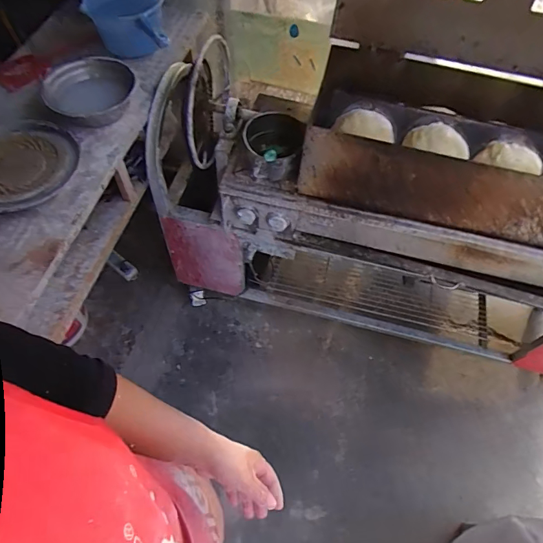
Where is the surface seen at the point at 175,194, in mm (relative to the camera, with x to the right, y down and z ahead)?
(-261, -208, 1117)

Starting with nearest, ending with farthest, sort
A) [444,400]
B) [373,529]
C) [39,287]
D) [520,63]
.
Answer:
[39,287]
[520,63]
[373,529]
[444,400]

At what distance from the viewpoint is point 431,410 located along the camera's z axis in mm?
1381

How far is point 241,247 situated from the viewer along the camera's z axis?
1.139m

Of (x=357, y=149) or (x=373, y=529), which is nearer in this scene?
(x=357, y=149)

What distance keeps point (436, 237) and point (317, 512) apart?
874 millimetres

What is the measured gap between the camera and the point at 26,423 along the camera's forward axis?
0.829 ft

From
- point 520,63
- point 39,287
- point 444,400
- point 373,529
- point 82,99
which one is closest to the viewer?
point 39,287

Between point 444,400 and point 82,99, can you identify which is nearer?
point 82,99

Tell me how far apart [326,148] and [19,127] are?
0.600 metres

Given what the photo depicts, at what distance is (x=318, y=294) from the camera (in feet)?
4.652

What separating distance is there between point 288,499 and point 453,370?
717 millimetres

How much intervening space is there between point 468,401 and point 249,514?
112.3cm

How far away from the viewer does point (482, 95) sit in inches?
36.42

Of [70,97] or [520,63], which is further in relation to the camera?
[520,63]

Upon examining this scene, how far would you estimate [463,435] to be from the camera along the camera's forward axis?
1353 millimetres

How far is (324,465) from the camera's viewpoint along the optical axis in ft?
4.201

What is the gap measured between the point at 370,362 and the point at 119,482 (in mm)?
1219

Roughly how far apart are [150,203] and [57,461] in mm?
1250

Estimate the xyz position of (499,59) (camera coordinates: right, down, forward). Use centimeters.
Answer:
(50.0, -46.6, 90.2)

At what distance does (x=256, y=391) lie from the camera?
4.477 feet

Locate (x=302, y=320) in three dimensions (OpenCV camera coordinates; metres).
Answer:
(0.110, 0.176, 1.467)

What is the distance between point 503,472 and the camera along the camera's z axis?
1298mm
